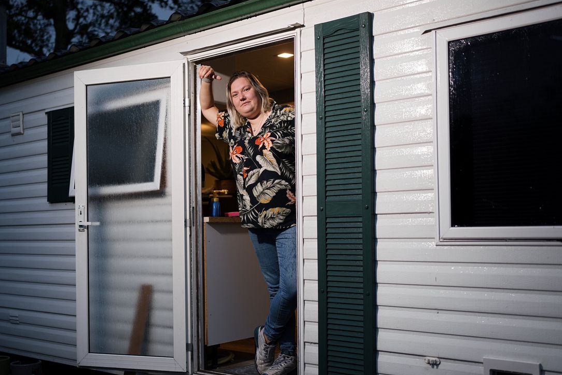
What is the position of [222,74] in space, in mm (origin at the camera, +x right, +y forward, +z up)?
(-412, 4599, 798)

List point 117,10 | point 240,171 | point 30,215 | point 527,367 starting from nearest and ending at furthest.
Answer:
point 527,367 < point 240,171 < point 30,215 < point 117,10

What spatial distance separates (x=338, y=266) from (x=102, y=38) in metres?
2.54

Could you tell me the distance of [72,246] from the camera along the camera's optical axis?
16.0 ft

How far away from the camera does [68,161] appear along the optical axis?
495 cm

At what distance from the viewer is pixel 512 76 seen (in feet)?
9.72

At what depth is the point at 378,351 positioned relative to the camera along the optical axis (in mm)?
3296

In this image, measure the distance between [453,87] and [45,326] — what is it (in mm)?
3670

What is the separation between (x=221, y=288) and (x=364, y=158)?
1.64 m

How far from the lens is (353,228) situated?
3.39m

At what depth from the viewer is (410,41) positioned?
3.27m

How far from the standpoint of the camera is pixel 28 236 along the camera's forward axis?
528 cm

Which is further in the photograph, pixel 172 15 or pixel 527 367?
pixel 172 15

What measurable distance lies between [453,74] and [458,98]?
0.40 feet

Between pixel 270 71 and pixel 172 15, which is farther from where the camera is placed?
pixel 270 71

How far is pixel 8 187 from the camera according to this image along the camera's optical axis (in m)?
5.49

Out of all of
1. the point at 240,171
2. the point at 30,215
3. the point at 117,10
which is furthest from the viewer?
the point at 117,10

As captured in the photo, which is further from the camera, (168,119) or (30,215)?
(30,215)

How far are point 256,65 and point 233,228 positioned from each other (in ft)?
5.26

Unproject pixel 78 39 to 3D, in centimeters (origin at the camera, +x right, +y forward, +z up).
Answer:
(-556, 1779, 408)

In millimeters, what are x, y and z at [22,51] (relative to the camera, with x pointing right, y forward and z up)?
(-7027, 17577, 3710)

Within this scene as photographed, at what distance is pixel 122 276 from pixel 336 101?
187 cm

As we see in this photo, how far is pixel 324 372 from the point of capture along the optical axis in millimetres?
3437
